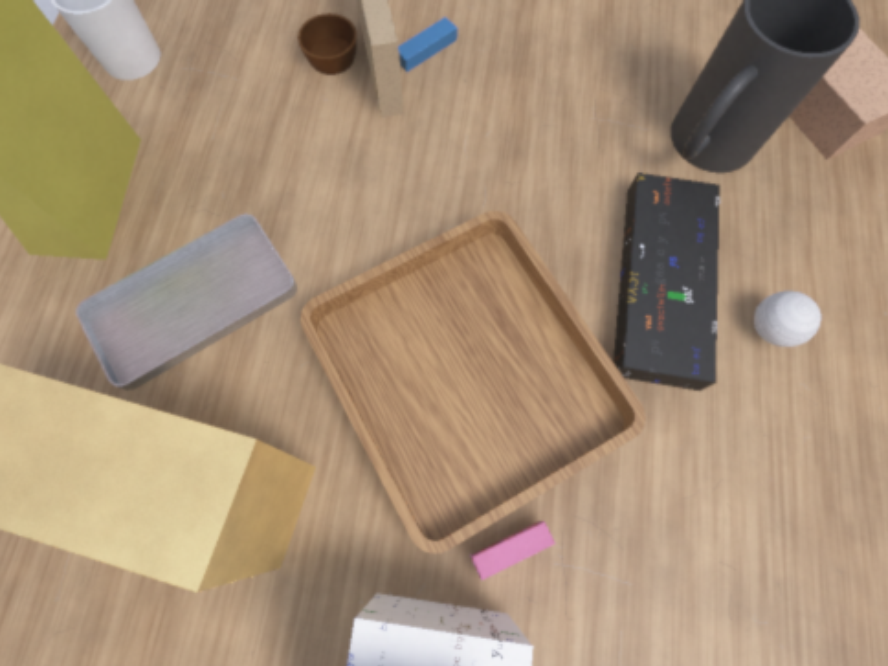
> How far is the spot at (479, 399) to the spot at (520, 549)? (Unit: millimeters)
102
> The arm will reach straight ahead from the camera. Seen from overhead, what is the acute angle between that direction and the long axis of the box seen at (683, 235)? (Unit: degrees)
8
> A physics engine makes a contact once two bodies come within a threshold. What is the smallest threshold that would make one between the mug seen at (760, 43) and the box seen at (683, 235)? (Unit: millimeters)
15
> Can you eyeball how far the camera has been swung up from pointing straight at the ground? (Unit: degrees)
20
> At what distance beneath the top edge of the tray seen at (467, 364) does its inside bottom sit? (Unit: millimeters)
22
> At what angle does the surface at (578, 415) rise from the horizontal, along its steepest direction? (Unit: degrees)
0
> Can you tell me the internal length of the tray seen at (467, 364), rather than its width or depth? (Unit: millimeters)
177
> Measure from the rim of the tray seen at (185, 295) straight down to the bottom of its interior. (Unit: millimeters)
11
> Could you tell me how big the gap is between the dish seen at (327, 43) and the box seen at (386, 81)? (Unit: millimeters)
6
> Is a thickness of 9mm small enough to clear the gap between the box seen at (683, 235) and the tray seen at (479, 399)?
No
